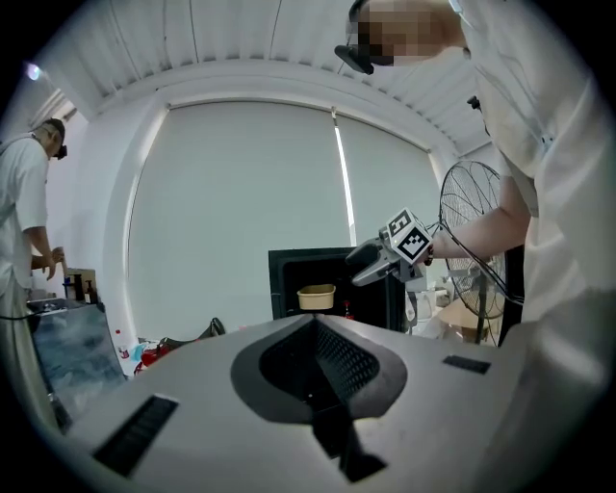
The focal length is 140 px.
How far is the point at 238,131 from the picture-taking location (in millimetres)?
928

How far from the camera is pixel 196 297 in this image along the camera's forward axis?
759 mm

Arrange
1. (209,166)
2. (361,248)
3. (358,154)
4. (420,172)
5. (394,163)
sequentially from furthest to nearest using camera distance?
(420,172) → (394,163) → (358,154) → (209,166) → (361,248)

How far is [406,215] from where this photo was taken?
0.872 ft

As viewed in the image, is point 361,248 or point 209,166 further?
point 209,166

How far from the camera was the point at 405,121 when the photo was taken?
1.32m

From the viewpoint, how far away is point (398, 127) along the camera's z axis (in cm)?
137.0

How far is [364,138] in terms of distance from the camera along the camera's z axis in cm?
127.6

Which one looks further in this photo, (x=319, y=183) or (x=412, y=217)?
(x=319, y=183)

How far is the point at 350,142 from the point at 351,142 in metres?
0.01

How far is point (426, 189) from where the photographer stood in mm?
1505

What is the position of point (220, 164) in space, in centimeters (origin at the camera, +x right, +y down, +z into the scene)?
(-64.0, -58.1, 87.6)

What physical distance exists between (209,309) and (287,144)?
52.18 inches

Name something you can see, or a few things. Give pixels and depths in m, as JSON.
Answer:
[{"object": "container", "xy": [317, 297], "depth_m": 0.396}]

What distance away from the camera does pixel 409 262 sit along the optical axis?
0.27 meters

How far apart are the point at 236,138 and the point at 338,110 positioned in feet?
3.52

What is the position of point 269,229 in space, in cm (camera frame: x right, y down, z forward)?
(-26.2, -9.9, 93.8)

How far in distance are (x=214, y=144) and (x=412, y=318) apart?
2.03 metres
